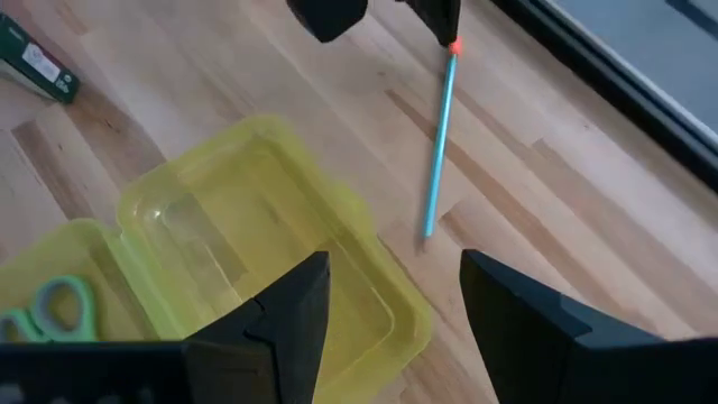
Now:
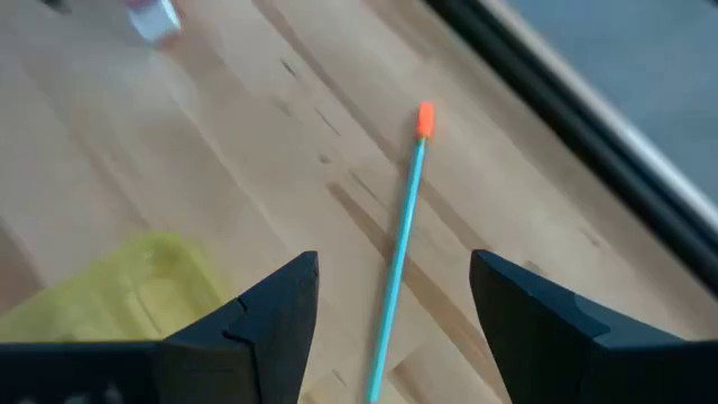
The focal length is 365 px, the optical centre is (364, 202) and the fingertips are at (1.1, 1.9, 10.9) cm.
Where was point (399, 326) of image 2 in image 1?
[443, 187]
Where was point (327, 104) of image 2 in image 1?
[377, 33]
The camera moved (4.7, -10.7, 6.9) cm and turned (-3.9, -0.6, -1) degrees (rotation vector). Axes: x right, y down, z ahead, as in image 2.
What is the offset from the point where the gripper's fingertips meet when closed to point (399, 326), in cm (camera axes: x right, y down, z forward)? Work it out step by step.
In image 1: (443, 187)
Lens distortion: small
Without the rotation = (443, 187) rotated by (3.9, 0.6, 1) degrees = (448, 163)
Disparity in y = 163 - 326 = -163 px
Pixels from centre = 163 - 202 = -39 px
Depth = (focal length × move down - pixels from centre × move ahead) / disparity = (365 × (-10.7) - (-39) × 6.9) / (-163) = (-3905.5 - (-269.1)) / (-163) = -3636.4 / (-163) = 22.3 cm
Right of the camera = (x - centre x) × depth / focal length = (399 - 364) × 22.3 / 365 = 2.1 cm
Down from the camera = (y - centre y) × depth / focal length = (326 - 202) × 22.3 / 365 = 7.6 cm
Offset = (right, down, depth) - fingertips = (2.1, 7.6, 22.3) - (1.1, 1.9, 10.9) = (1.0, 5.7, 11.4) cm
Between the fingers? no
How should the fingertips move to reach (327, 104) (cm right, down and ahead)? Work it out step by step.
In image 1: (377, 33)
Lens distortion: small
Without the rotation = (377, 33) rotated by (3.9, 0.6, 1) degrees = (385, 2)
Disparity in y = 2 - 104 = -102 px
Pixels from centre = 2 - 202 = -200 px
Depth = (focal length × move down - pixels from centre × move ahead) / disparity = (365 × (-10.7) - (-200) × 6.9) / (-102) = (-3905.5 - (-1380)) / (-102) = -2525.5 / (-102) = 24.8 cm
Right of the camera = (x - centre x) × depth / focal length = (327 - 364) × 24.8 / 365 = -2.5 cm
Down from the camera = (y - centre y) × depth / focal length = (104 - 202) × 24.8 / 365 = -6.7 cm
Offset = (right, down, depth) - fingertips = (-2.5, -6.7, 24.8) - (1.1, 1.9, 10.9) = (-3.6, -8.6, 13.9) cm
Between the fingers? no
